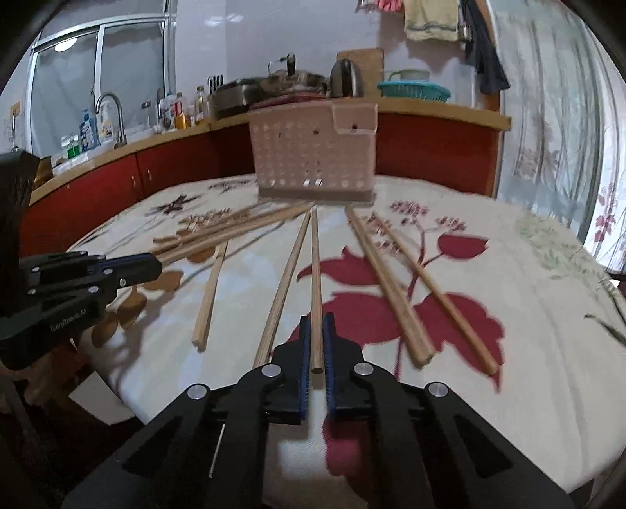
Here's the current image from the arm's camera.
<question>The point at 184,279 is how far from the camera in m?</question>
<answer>around 0.201 m</answer>
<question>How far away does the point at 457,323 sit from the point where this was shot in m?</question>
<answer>around 0.136 m</answer>
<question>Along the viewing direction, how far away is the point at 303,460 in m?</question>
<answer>around 0.080 m</answer>
